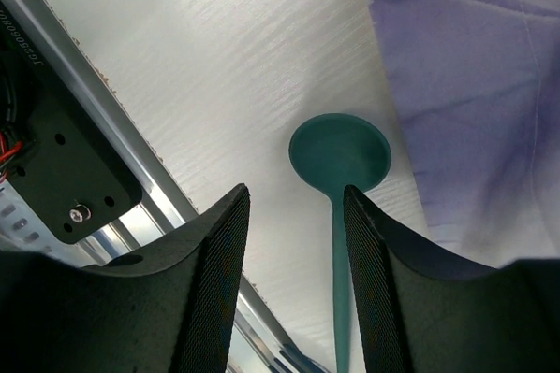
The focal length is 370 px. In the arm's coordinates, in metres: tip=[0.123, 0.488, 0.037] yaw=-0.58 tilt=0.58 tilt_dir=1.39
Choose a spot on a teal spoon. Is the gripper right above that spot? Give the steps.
Teal spoon: pixel (338, 150)
Going straight down, the gripper lands at: (305, 174)
Offset right in the image: about 0.015 m
Offset up in the image: about 0.012 m
Image right, in the arm's axes = (cos(yaw), sin(yaw)) = (cos(-0.58), sin(-0.58)) = (0.836, -0.548)
Image up, in the arm's axes = (-sin(yaw), cos(yaw)) = (0.548, 0.836)
Move = offset right * image right + offset up * image up = 0.015 * (0.836, -0.548) + 0.012 * (0.548, 0.836) = (0.019, 0.002) m
Target = tip + move = (0.123, 0.488) + (0.019, 0.002) = (0.142, 0.490) m
Length of the move = sqrt(0.019^2 + 0.002^2) = 0.019 m
Lined up (within 0.02 m)? 0.019 < 0.02, so yes
